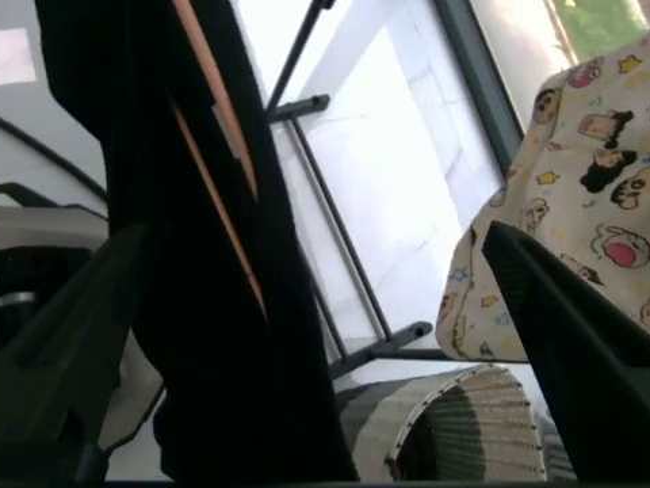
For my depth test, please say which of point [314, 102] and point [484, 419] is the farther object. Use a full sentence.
Given point [314, 102] and point [484, 419], the farther one from the lens is point [314, 102].
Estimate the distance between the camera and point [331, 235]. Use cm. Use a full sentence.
The picture puts point [331, 235] at a depth of 116.9 cm.
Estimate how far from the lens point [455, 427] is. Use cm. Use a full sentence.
The distance from the camera to point [455, 427] is 95.3 cm.
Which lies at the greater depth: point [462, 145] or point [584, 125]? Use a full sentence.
Measured from the camera, the farther of point [462, 145] and point [584, 125] is point [462, 145].
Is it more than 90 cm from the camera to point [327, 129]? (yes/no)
Yes
